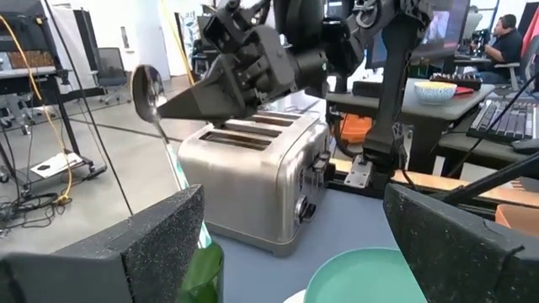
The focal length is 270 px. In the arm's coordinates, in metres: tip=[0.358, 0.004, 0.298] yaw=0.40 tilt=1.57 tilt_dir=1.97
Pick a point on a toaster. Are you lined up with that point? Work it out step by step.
Toaster: pixel (257, 159)
Spot straight below the gripper: below the picture
Gap right in the picture ≈ -0.036 m
Gap up in the picture ≈ 0.323 m
Picture right, in the arm's axes = (cos(yaw), sin(yaw)) = (cos(0.40), sin(0.40)) = (0.921, 0.389)
Picture up, in the arm's axes = (-sin(yaw), cos(yaw)) = (-0.389, 0.921)
Move = gap right × picture right + gap up × picture up = -0.036 × (0.921, 0.389) + 0.323 × (-0.389, 0.921) = (-0.159, 0.283) m
Target = tip + move = (0.358, 0.004) + (-0.159, 0.283) = (0.199, 0.287) m
Length of the move = √((-0.159)² + 0.283²) = 0.325 m
Lined up (within 0.02 m)? 0.325 ≥ 0.02, so no
